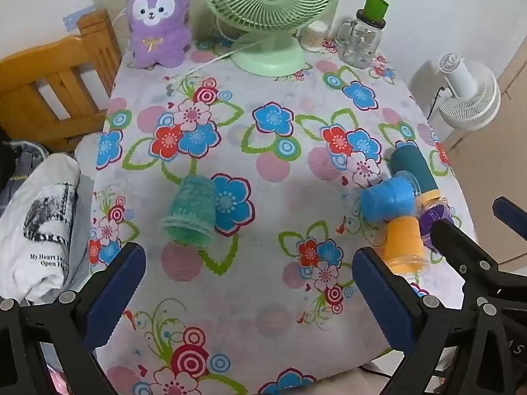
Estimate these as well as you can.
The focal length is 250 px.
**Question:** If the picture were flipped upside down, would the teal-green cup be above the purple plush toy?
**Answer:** Yes.

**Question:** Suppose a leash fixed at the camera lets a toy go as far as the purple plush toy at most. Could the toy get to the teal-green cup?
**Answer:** Yes.

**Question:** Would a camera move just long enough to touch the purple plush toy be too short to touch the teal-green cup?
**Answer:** No.

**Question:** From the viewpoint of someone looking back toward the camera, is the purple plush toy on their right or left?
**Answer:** Right.

